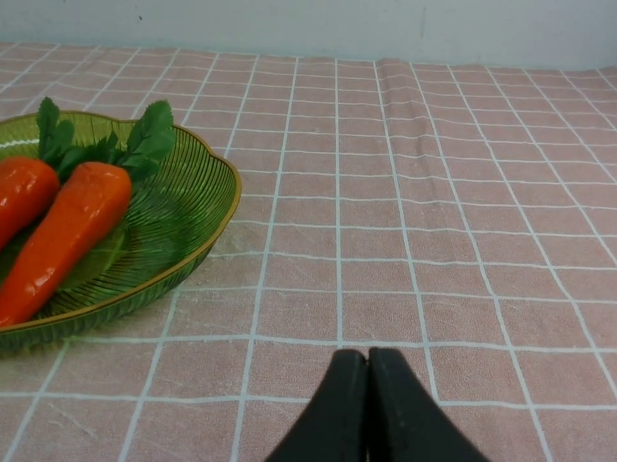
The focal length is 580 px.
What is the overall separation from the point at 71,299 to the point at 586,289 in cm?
31.9

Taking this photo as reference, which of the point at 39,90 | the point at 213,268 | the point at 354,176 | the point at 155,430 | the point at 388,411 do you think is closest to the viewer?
the point at 388,411

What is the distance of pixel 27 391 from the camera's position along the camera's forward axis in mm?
294

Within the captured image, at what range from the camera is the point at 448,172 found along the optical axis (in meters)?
0.502

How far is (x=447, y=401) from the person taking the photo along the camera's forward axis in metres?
0.290

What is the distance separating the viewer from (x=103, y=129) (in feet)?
1.478

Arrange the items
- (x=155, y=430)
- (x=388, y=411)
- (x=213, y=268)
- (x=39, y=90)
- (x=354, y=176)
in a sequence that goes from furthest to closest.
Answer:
(x=39, y=90) → (x=354, y=176) → (x=213, y=268) → (x=155, y=430) → (x=388, y=411)

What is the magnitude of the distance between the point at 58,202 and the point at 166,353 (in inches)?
4.69

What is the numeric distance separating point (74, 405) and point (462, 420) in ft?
0.613

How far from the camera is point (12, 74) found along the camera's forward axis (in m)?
0.656

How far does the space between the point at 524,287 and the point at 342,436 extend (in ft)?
1.043

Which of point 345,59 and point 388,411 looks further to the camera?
point 345,59

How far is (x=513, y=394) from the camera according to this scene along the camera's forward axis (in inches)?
11.62

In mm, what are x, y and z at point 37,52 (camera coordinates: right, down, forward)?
(-315, -208, 713)

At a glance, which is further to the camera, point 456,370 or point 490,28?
point 490,28

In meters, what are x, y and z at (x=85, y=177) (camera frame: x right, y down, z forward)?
(-0.136, -0.033, 0.371)

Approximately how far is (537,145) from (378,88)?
19.8 cm

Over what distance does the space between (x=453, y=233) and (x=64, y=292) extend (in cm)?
26.0

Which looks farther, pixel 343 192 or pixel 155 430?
pixel 343 192

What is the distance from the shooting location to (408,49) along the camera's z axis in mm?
735

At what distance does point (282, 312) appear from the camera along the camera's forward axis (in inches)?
13.57

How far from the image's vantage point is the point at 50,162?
41.3 cm

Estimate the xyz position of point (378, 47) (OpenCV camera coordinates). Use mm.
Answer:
(88, -231, 735)
